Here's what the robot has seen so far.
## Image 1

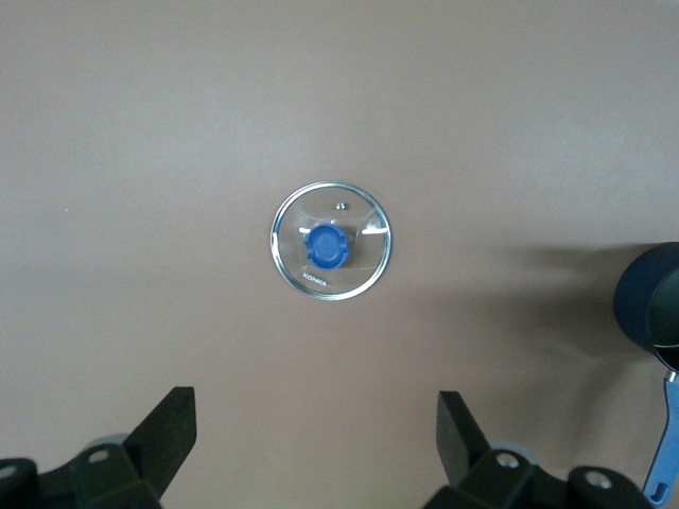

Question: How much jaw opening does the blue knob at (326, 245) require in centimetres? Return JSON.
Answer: {"value_cm": 5.8}

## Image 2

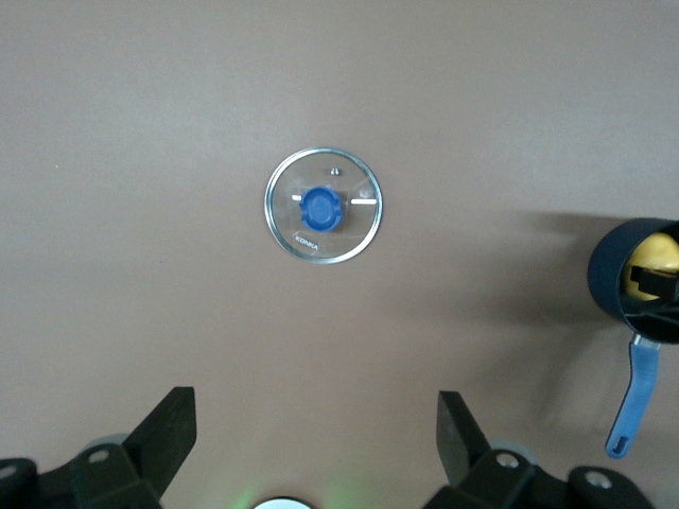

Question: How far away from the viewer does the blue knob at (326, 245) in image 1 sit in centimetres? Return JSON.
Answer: {"value_cm": 54.6}

